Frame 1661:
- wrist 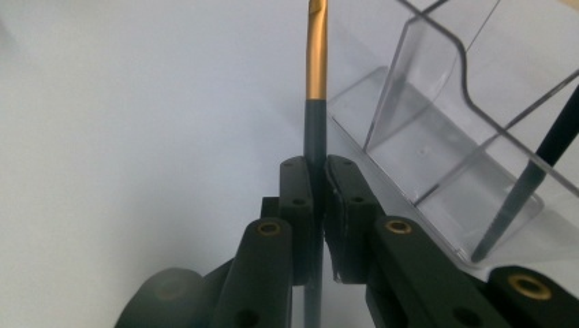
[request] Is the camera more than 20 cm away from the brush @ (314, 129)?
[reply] no
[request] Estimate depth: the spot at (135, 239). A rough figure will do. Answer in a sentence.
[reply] By my estimate, the spot at (135, 239) is 17 cm from the camera.
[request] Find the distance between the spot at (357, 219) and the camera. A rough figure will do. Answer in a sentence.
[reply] The spot at (357, 219) appears at a camera distance of 7 cm.
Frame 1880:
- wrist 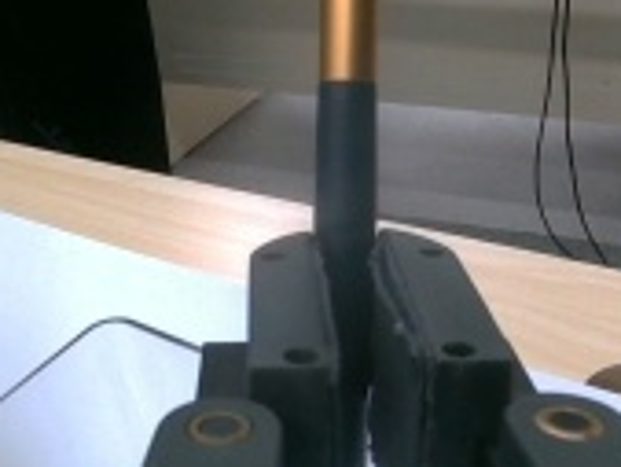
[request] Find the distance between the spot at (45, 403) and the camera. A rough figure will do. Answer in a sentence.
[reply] The distance from the camera to the spot at (45, 403) is 17 cm.
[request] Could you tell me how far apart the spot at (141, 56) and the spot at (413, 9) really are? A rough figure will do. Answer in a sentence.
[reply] Taking depth into account, the spot at (141, 56) and the spot at (413, 9) are 49 cm apart.
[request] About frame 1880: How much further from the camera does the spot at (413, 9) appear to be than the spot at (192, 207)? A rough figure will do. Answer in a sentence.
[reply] The depth of the spot at (413, 9) exceeds that of the spot at (192, 207) by 97 cm.
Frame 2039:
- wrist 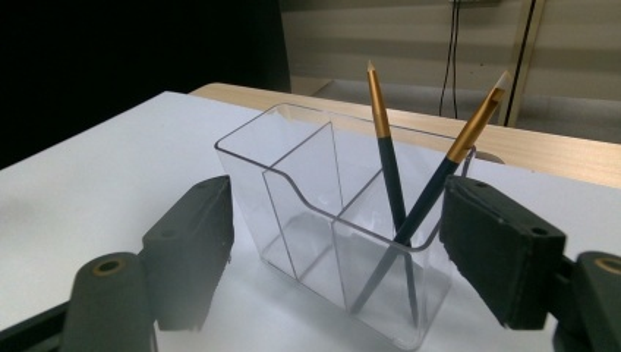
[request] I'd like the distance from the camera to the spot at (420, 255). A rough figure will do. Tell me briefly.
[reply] The camera depth at the spot at (420, 255) is 12 cm.
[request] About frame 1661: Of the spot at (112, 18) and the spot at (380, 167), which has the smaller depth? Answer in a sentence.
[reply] Of the spot at (380, 167) and the spot at (112, 18), the one nearer the lens is the spot at (380, 167).
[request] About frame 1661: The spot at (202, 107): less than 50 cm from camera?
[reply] yes
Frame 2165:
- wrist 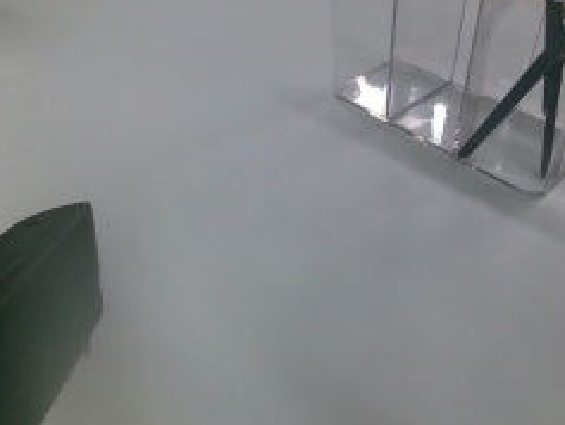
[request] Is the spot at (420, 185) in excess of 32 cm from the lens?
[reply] no
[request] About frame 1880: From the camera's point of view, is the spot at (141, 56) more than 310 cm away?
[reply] no
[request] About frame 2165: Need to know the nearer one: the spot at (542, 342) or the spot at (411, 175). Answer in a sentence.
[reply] Depth-wise, of the spot at (542, 342) and the spot at (411, 175), the nearer is the spot at (542, 342).
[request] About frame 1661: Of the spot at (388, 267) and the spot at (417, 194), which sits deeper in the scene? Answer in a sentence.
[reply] Measured from the camera, the farther of the spot at (388, 267) and the spot at (417, 194) is the spot at (417, 194).
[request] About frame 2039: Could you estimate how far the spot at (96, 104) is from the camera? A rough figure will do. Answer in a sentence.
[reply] Measured from the camera, the spot at (96, 104) is 87 cm away.
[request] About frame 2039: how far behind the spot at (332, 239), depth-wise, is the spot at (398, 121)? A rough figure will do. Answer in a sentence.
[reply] The depth of the spot at (398, 121) minus the depth of the spot at (332, 239) comes out to 26 cm.
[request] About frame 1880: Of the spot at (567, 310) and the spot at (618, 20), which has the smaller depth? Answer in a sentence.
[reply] Between the spot at (567, 310) and the spot at (618, 20), the one more in the foreground is the spot at (567, 310).
